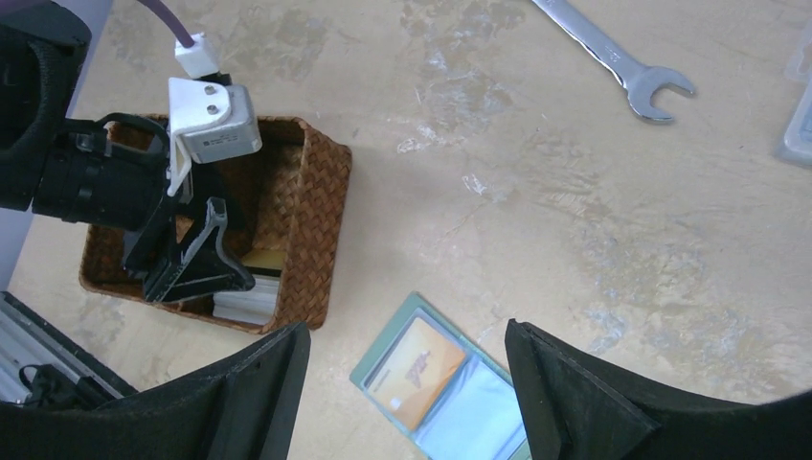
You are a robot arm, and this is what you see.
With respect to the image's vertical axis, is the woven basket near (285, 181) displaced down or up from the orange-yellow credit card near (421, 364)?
up
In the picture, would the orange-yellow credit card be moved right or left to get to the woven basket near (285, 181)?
left
